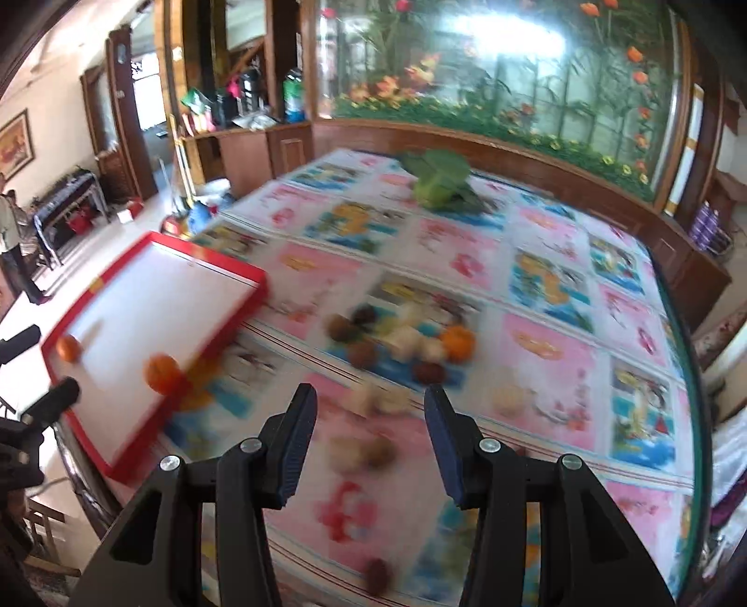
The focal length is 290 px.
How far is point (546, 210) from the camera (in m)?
0.444
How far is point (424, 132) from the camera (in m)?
1.039
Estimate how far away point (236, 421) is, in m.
0.200
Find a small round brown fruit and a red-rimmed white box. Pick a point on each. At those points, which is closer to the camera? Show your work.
Small round brown fruit: pixel (362, 353), depth ≈ 22.7 cm
Red-rimmed white box: pixel (172, 296), depth ≈ 28.1 cm
Comparison: 22.7 < 28.1
Closer to the camera: small round brown fruit
